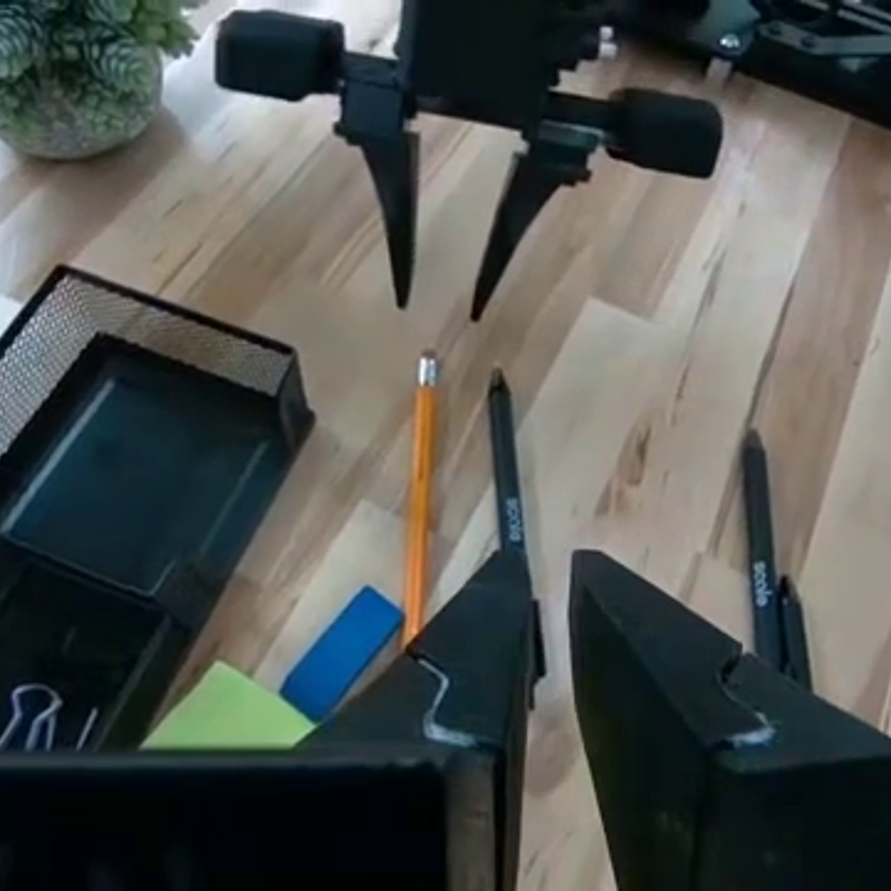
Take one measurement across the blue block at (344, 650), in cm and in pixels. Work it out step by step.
Actual size ≈ 5.0 cm
Opposite edges: (297, 709), (386, 599)
Apparent size = √((386 - 297)² + (709 - 599)²) = 141 px
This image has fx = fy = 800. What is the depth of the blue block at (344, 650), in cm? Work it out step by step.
Depth = focal length · actual size / apparent size = 800 · 5.0 / 141 = 28.4 cm
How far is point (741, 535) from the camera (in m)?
0.335
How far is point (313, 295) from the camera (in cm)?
37.5
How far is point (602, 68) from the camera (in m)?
0.472
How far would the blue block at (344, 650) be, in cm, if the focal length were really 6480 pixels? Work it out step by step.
Depth = focal length · actual size / apparent size = 6480 · 5.0 / 141 = 229.8 cm
